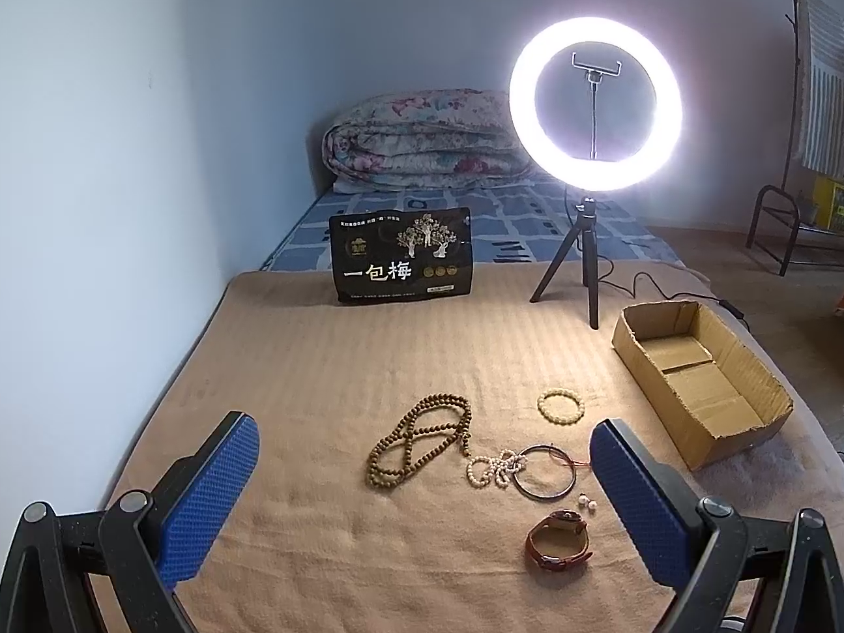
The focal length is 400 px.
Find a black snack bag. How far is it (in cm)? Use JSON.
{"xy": [387, 255], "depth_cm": 66.0}
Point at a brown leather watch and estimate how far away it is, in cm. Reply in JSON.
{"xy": [557, 544], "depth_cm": 31.2}
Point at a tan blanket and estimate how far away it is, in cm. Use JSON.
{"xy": [329, 585], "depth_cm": 28.9}
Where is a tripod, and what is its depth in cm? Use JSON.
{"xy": [582, 226], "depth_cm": 58.9}
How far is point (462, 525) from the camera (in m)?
0.342
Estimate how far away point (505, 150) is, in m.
1.244
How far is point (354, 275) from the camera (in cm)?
65.9
